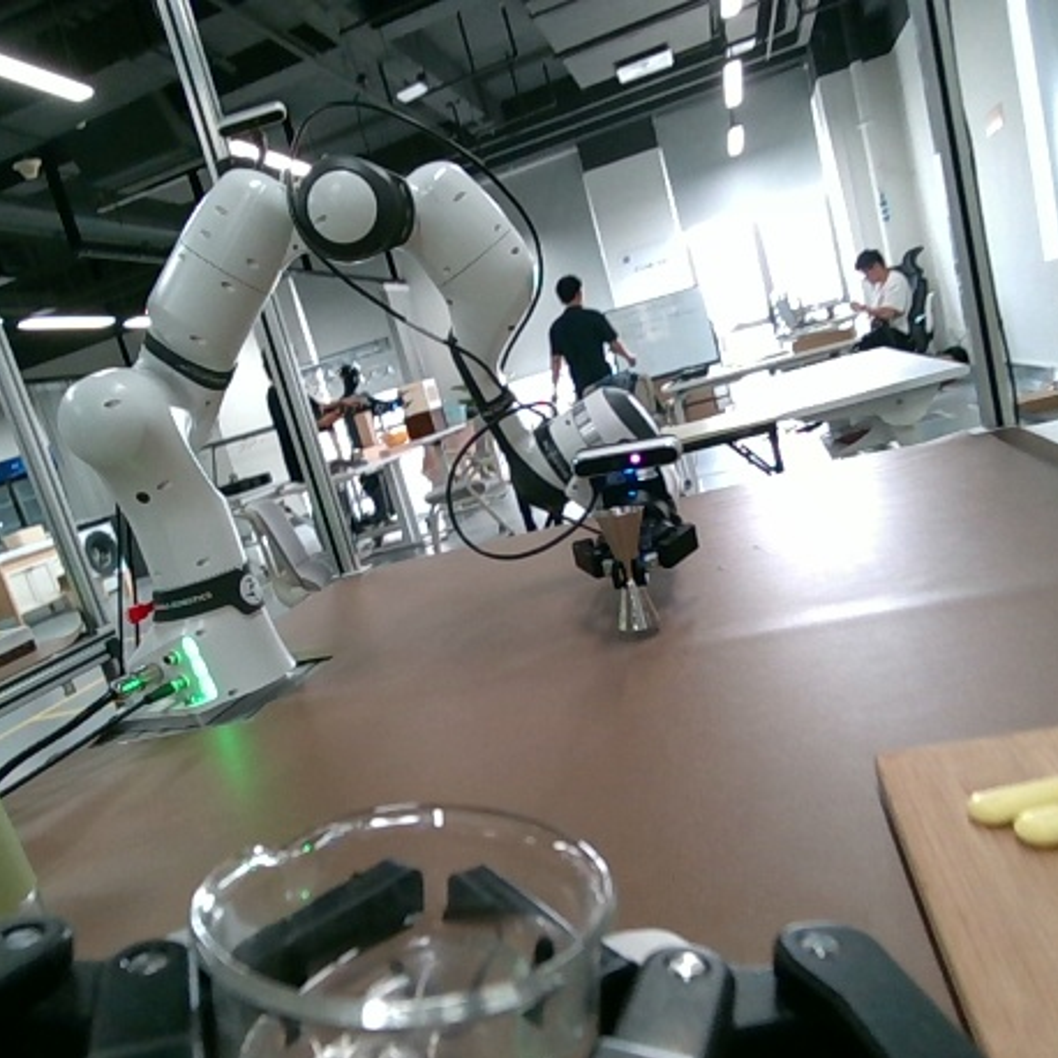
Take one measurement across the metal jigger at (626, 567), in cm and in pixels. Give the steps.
Actual size ≈ 12.4 cm
Edge pixels: (618, 510), (637, 633)
Apparent size = √((637 − 618)² + (633 − 510)²) = 124 px
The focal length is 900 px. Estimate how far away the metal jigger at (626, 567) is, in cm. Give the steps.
Depth = focal length × actual size / apparent size = 900 × 12.4 / 124 = 90.0 cm
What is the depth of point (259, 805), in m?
0.72
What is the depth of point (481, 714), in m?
0.78
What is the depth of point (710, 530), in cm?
124.8
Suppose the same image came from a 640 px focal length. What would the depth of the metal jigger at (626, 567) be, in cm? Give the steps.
Depth = focal length × actual size / apparent size = 640 × 12.4 / 124 = 64.0 cm
